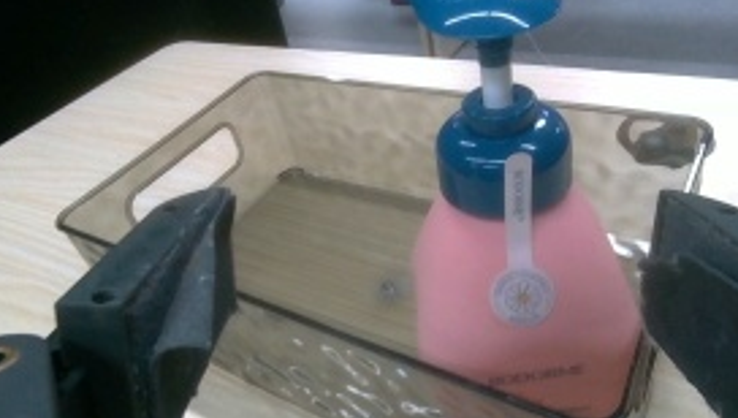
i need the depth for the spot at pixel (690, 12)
1824 millimetres
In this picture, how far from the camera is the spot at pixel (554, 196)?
159 millimetres
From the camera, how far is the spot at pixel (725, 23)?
1733 millimetres
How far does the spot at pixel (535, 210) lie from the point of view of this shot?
158 millimetres
